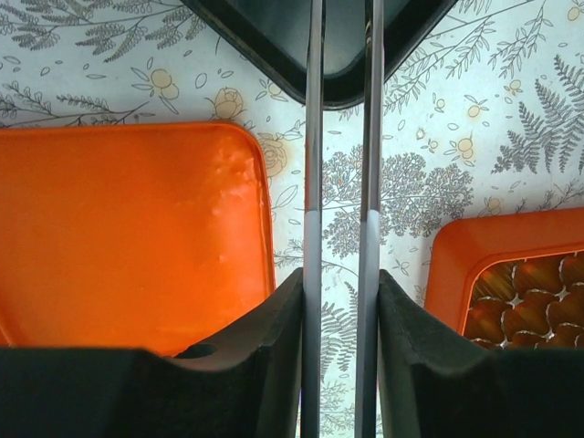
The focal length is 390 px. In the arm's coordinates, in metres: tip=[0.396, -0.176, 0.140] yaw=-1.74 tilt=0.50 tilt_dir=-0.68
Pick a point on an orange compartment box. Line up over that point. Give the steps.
Orange compartment box: at (548, 278)
Where the gripper would land: (292, 170)
Offset right in the picture: about 0.192 m
Offset up in the picture: about -0.090 m
Picture right, in the arm's axes = (cos(yaw), sin(yaw)) = (cos(-1.74), sin(-1.74)) = (-0.168, -0.986)
Picture up, in the arm's axes = (-sin(yaw), cos(yaw)) = (0.986, -0.168)
Move = offset right * picture right + offset up * picture up = 0.192 * (-0.168, -0.986) + (-0.090) * (0.986, -0.168) = (-0.121, -0.174) m
New position = tip + move = (0.396, -0.176) + (-0.121, -0.174) = (0.275, -0.350) m
Distance to move = sqrt((-0.121)^2 + (-0.174)^2) = 0.212 m
Lined up already (within 0.02 m)? 0.212 >= 0.02, so no
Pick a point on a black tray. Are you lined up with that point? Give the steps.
Black tray: at (264, 26)
Where the gripper would land: (292, 170)
Offset right in the picture: about -0.013 m
Offset up in the picture: about 0.087 m
Picture right, in the arm's axes = (cos(yaw), sin(yaw)) = (cos(-1.74), sin(-1.74)) = (-0.168, -0.986)
Picture up, in the arm's axes = (-sin(yaw), cos(yaw)) = (0.986, -0.168)
Move = offset right * picture right + offset up * picture up = -0.013 * (-0.168, -0.986) + 0.087 * (0.986, -0.168) = (0.088, -0.002) m
New position = tip + move = (0.396, -0.176) + (0.088, -0.002) = (0.484, -0.178) m
Distance to move = sqrt(0.088^2 + (-0.002)^2) = 0.088 m
Lined up (within 0.02 m)? 0.088 >= 0.02, so no
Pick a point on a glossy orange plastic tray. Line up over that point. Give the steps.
Glossy orange plastic tray: at (116, 248)
Where the gripper would land: (292, 170)
Offset right in the picture: about -0.119 m
Offset up in the picture: about -0.046 m
Picture right, in the arm's axes = (cos(yaw), sin(yaw)) = (cos(-1.74), sin(-1.74)) = (-0.168, -0.986)
Picture up, in the arm's axes = (-sin(yaw), cos(yaw)) = (0.986, -0.168)
Move = offset right * picture right + offset up * picture up = -0.119 * (-0.168, -0.986) + (-0.046) * (0.986, -0.168) = (-0.025, 0.125) m
New position = tip + move = (0.396, -0.176) + (-0.025, 0.125) = (0.371, -0.051) m
Distance to move = sqrt((-0.025)^2 + 0.125^2) = 0.127 m
Lined up already (within 0.02 m)? 0.127 >= 0.02, so no
